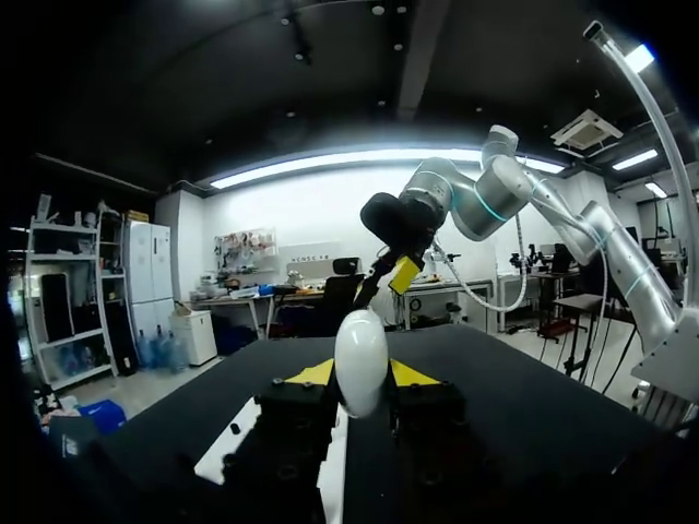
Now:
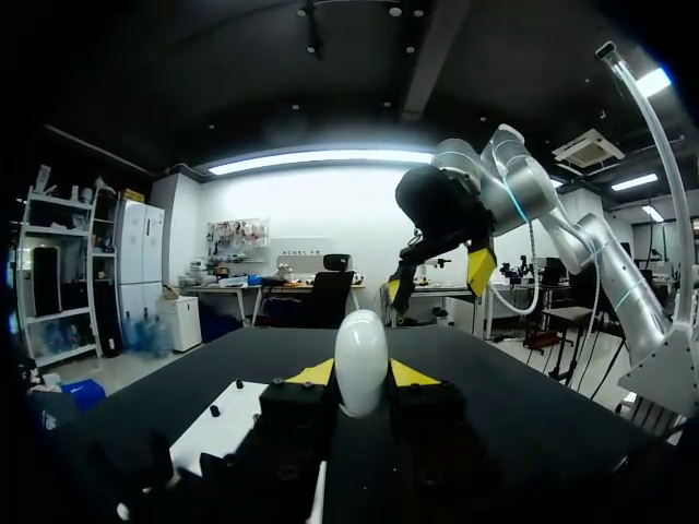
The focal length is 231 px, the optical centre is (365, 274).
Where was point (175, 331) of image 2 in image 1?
[190, 345]
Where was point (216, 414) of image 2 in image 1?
[237, 432]
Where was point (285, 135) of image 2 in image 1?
[284, 143]
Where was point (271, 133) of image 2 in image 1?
[269, 142]
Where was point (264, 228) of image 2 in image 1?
[271, 237]
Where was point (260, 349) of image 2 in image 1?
[275, 363]
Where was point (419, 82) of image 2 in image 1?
[412, 79]
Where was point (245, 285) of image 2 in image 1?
[256, 295]
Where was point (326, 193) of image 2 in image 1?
[329, 198]
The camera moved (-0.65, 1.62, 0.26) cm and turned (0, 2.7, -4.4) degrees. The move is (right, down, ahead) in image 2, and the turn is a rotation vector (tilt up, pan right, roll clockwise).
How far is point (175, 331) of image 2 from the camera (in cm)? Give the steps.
In image 1: (190, 345)
Lens distortion: too large to triangulate
Depth ≈ 187.8 cm
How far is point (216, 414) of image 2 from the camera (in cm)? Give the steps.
In image 1: (237, 432)
Lens distortion: too large to triangulate
Depth ≈ 19.3 cm
